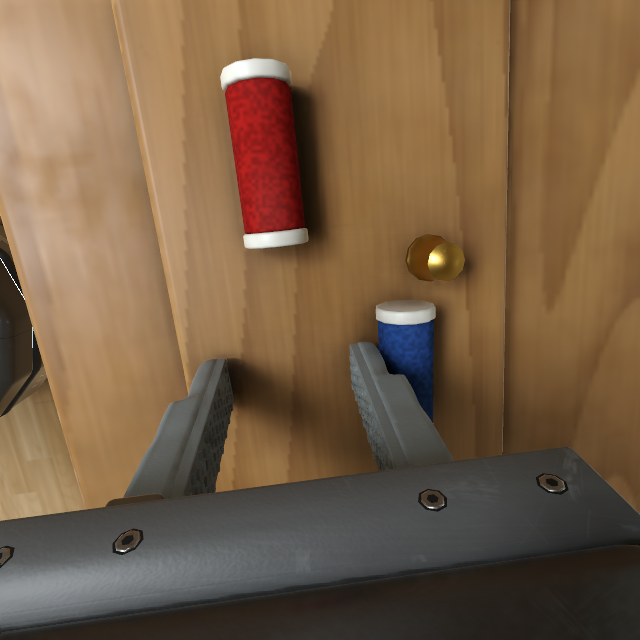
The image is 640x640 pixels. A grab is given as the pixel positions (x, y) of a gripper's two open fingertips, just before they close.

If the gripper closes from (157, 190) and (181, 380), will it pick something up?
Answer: No

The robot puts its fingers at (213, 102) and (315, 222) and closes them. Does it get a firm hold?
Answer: No

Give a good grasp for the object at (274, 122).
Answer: [[204, 171], [328, 158]]

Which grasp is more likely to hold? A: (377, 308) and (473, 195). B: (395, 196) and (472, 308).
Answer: B

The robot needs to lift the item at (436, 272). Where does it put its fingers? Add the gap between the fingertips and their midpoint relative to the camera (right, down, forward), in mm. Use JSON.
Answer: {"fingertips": [[387, 245], [474, 266]], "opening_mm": 37, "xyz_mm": [44, -25, 156]}

